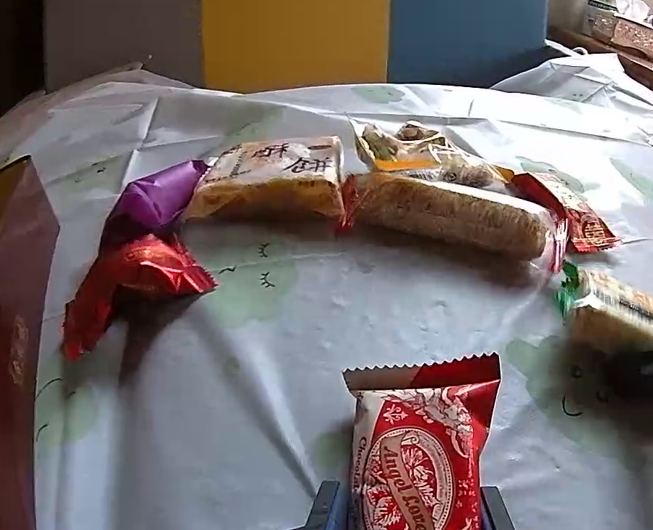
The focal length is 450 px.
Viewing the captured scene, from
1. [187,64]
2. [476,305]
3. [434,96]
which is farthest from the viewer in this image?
[187,64]

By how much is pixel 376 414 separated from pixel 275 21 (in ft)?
2.949

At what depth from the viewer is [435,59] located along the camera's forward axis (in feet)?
2.883

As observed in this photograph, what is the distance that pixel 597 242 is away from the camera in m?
0.210

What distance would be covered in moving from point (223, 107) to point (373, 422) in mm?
312

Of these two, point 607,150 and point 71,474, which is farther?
point 607,150

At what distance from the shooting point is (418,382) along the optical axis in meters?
0.119

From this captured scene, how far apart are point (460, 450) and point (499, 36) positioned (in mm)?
1003

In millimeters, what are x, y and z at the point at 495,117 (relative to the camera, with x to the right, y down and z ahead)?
(140, -137, 362)

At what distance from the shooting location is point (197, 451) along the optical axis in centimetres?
12.8

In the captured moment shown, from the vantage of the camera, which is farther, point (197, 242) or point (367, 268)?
point (197, 242)

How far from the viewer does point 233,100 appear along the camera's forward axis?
35.4 centimetres

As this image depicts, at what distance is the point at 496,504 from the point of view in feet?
0.291

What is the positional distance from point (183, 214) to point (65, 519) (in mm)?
146

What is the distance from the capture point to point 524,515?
0.343 ft

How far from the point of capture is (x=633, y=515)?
9.8 cm

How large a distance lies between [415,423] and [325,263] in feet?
0.332

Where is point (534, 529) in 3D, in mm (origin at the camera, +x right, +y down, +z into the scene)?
(59, 74, 100)

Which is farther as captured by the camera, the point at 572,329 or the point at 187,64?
the point at 187,64

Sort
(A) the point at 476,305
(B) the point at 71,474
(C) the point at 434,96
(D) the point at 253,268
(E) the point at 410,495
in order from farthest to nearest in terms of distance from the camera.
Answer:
(C) the point at 434,96 → (D) the point at 253,268 → (A) the point at 476,305 → (B) the point at 71,474 → (E) the point at 410,495

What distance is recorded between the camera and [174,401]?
144 millimetres

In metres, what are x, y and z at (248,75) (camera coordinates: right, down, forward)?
(-0.170, -0.399, 0.864)

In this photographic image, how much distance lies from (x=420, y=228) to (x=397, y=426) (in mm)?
115
